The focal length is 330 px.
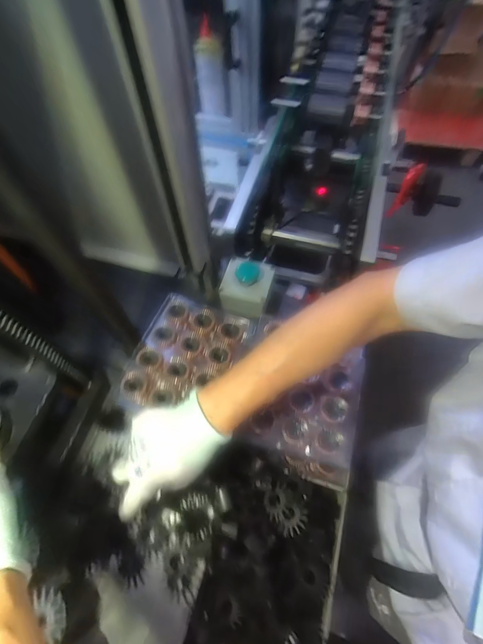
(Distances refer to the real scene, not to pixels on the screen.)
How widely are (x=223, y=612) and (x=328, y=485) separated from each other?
0.657 feet

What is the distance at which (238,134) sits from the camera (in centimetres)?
86.5

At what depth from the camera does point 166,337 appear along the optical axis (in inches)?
19.74

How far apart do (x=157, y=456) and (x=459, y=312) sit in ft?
1.024

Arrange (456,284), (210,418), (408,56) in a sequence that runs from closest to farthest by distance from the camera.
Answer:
(456,284), (210,418), (408,56)

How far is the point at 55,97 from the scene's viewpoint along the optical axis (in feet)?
1.305

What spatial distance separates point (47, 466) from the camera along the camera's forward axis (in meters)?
0.438

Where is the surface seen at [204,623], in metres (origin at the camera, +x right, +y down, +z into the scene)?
(-0.043, 0.343, 0.375)

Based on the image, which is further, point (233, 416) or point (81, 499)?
point (81, 499)

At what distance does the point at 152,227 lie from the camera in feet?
1.795

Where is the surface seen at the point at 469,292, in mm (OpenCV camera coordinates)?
(183, -23, 265)

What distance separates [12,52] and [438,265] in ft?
1.649

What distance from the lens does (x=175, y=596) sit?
39.5 centimetres

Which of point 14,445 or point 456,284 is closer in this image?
point 456,284

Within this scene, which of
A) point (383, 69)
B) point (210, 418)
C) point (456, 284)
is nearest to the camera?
point (456, 284)

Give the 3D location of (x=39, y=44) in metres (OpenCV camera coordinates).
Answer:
(-0.214, -0.294, 0.349)

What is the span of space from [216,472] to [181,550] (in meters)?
0.093

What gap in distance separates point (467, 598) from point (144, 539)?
0.342 metres

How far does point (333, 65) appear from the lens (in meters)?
0.767

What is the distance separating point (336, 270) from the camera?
65.9 cm

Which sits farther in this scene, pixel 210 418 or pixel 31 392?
pixel 31 392

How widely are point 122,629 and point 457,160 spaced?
2.486 m

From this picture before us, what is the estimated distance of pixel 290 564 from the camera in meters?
0.416
